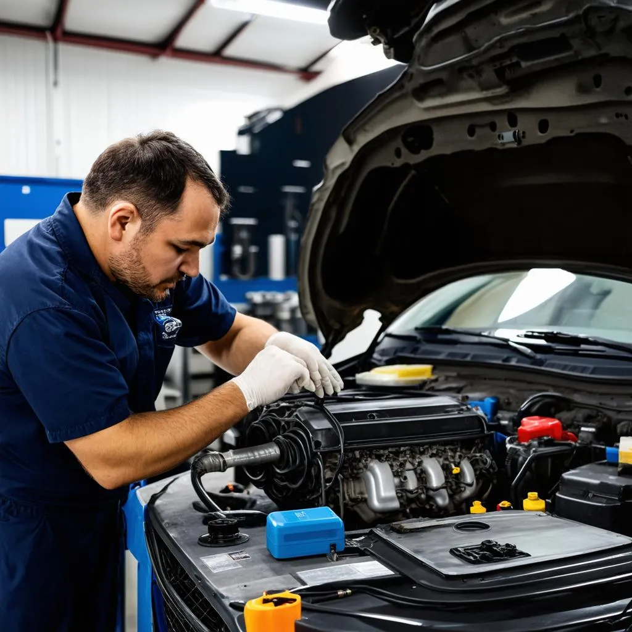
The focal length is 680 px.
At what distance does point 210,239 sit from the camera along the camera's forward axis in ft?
5.07

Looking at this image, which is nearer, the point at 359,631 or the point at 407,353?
the point at 359,631

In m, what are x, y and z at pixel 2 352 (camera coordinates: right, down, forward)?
(-0.64, 0.08, 1.40)

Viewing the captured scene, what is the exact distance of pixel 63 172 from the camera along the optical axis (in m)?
6.38

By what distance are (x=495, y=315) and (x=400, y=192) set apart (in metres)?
0.51

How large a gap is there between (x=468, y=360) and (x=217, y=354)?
2.53 feet

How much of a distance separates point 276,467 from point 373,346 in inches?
40.8

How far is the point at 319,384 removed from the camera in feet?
5.32

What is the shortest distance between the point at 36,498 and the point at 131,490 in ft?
0.77

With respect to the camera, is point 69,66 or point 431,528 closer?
point 431,528

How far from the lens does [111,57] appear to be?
6516mm

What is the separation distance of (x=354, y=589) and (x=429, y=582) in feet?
0.37

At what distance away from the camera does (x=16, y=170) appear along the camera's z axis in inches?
245

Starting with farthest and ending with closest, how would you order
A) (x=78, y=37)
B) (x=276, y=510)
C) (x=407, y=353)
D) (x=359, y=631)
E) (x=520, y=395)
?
(x=78, y=37)
(x=407, y=353)
(x=520, y=395)
(x=276, y=510)
(x=359, y=631)

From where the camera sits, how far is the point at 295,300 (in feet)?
18.4

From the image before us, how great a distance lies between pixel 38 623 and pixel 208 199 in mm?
996

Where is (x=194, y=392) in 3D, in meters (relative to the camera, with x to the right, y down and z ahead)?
(-0.94, 0.59, 5.23)

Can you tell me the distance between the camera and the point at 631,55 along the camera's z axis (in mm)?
1340

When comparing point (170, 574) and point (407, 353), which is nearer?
point (170, 574)

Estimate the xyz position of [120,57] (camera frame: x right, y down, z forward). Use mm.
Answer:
(-1885, -2498, 6566)

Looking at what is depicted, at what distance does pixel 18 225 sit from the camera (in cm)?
390

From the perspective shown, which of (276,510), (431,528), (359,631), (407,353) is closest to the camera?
(359,631)

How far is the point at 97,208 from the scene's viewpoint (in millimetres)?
1483
